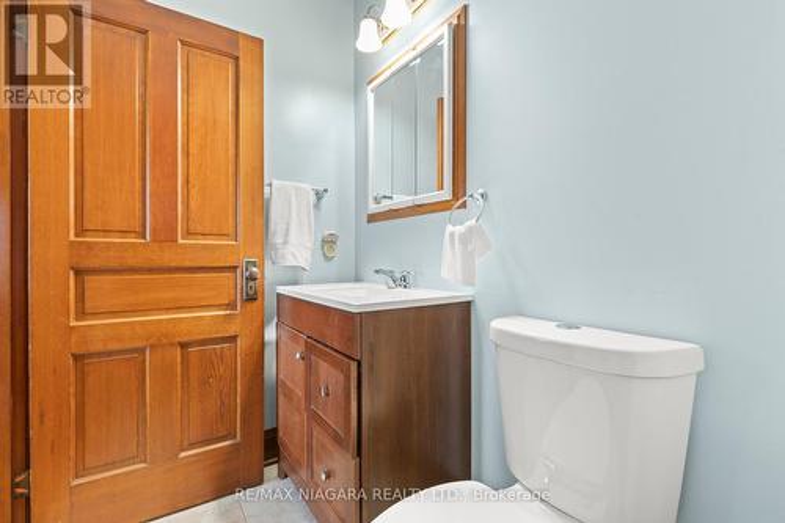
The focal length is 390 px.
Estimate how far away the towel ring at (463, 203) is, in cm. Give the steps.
Edges: (447, 223), (486, 191)
Real size ≈ 17.7 cm
Size in pixels = sqrt((486 - 447)^2 + (223 - 191)^2) = 50 px
Depth = focal length * real size / size in pixels = 390 * 17.7 / 50 = 138.1 cm
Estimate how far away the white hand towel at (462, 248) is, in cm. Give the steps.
Edges: (470, 219), (470, 286)
Real size ≈ 21.5 cm
Size in pixels = 286 - 219 = 67 px
Depth = focal length * real size / size in pixels = 390 * 21.5 / 67 = 125.1 cm
